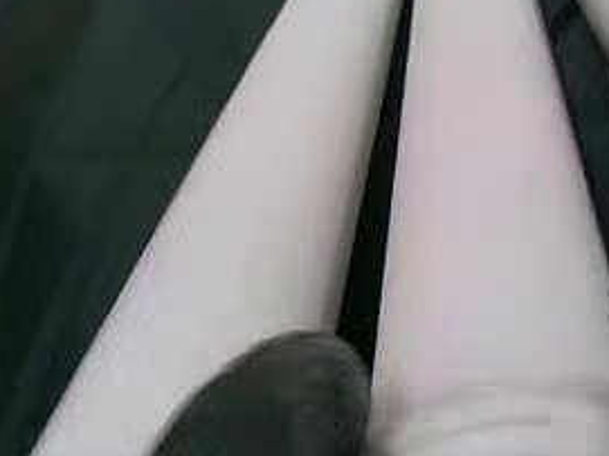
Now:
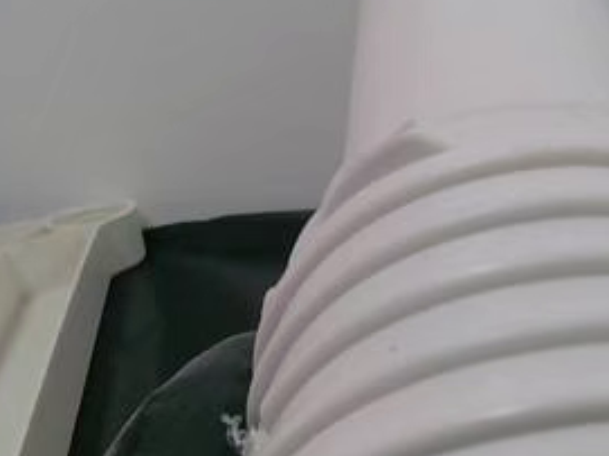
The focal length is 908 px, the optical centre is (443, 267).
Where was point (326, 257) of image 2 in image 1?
moved
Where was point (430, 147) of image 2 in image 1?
moved
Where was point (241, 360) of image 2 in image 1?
on the gripper
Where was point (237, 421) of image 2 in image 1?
on the gripper
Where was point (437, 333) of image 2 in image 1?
moved
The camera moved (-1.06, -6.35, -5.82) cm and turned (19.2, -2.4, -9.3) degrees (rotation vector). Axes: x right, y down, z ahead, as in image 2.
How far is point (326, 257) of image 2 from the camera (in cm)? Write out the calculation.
Match in image 1: it moved, so can't triangulate
Estimated depth: about 6.6 cm
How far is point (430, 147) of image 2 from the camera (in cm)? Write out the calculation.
Match in image 1: it moved, so can't triangulate
Estimated depth: about 6.6 cm
